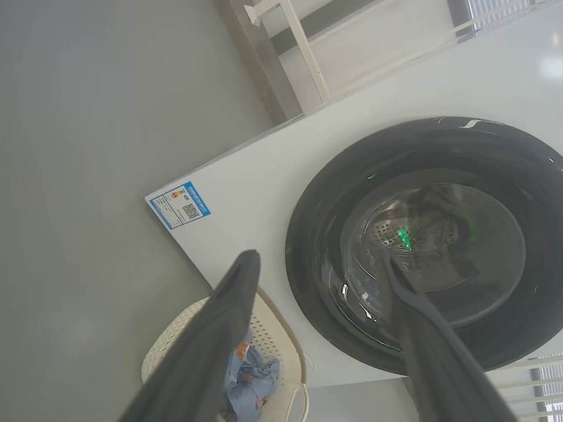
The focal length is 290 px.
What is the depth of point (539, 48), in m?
0.342
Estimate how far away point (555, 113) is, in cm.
37.2
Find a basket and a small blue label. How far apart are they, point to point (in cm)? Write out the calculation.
Basket: pixel (274, 340), depth ≈ 64.3 cm
Small blue label: pixel (180, 207), depth ≈ 53.7 cm
Offset across the image ≈ 33.2 cm
Depth offset = 64.3 − 53.7 = 10.6 cm
Total distance = √(offset across the image² + depth offset²) = √(33.2² + 10.6²) = 34.9 cm
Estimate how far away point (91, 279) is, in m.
0.436
